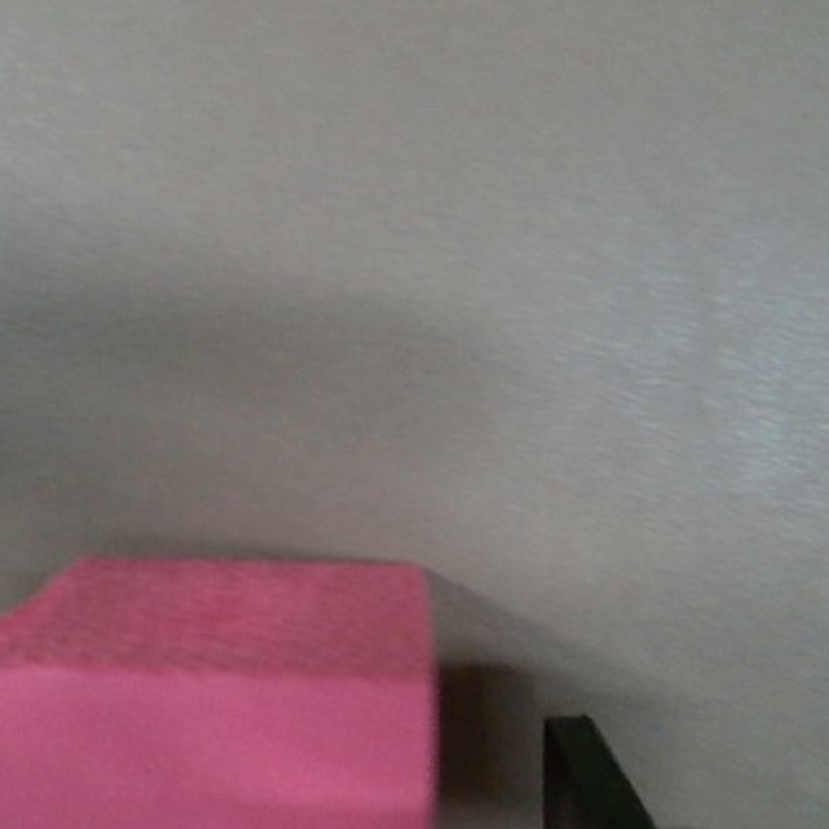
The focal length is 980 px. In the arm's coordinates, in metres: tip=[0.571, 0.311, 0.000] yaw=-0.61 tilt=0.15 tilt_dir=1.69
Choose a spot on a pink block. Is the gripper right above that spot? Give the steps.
Pink block: pixel (177, 762)
Where the gripper would land: (260, 732)
Error right in the image ~ 0.000 m
Error up in the image ~ 0.017 m (as if seen from straight overhead; perspective puts the point's pixel below the landing spot)
Image right, in the arm's axes = (cos(yaw), sin(yaw)) = (cos(-0.61), sin(-0.61)) = (0.820, -0.573)
Image up, in the arm's axes = (-sin(yaw), cos(yaw)) = (0.573, 0.820)
Move = error right * image right + error up * image up = 0.000 * (0.820, -0.573) + 0.017 * (0.573, 0.820) = (0.010, 0.014) m
Goal = tip + move = (0.571, 0.311) + (0.010, 0.014) = (0.581, 0.325) m
Distance to move = sqrt(0.010**2 + 0.014**2) = 0.017 m
Lined up (within 0.02 m)? 0.017 < 0.02, so yes
